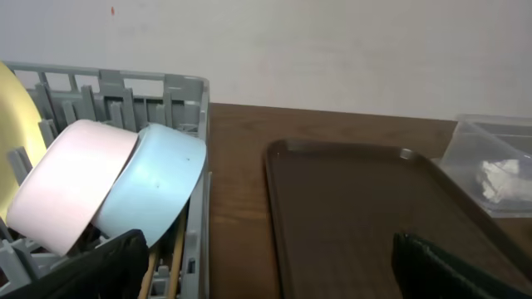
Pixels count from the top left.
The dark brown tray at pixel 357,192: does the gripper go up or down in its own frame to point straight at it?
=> down
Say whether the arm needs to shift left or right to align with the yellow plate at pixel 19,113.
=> left
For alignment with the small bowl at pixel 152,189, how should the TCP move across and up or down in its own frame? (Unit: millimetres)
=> 83 mm left, then 39 mm down
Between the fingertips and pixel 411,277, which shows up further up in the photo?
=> the fingertips
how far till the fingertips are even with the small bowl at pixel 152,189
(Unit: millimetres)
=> roughly 91 mm
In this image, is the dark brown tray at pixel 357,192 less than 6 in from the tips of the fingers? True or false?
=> false
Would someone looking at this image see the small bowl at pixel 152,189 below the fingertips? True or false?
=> false
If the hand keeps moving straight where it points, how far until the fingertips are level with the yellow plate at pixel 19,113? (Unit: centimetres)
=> roughly 20.0 cm
